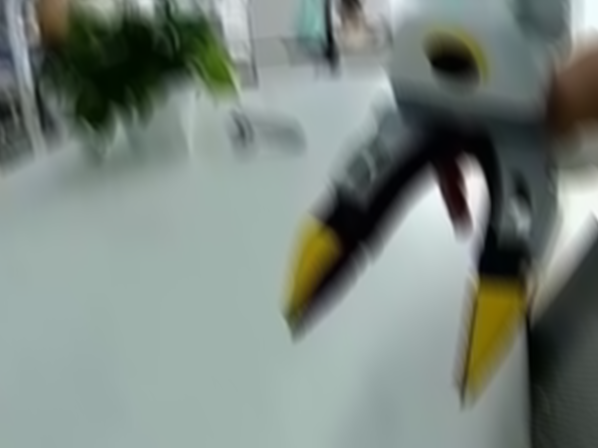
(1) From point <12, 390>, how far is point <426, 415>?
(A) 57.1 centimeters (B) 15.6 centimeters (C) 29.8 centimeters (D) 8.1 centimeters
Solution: C
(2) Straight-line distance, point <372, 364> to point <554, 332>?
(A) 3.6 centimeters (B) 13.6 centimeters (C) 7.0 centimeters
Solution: B
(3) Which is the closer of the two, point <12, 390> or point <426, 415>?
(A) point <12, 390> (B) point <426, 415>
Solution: B
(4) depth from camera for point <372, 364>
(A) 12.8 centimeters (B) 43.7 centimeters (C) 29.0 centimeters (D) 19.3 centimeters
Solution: C
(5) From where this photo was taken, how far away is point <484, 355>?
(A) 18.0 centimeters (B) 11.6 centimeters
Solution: A
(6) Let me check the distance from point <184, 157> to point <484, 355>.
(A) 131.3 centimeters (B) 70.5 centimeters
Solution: B
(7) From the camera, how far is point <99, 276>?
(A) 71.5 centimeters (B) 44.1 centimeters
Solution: B
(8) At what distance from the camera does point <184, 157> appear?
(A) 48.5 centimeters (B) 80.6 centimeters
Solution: B
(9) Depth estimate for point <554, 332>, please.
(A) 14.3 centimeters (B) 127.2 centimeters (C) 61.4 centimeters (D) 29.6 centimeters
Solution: D
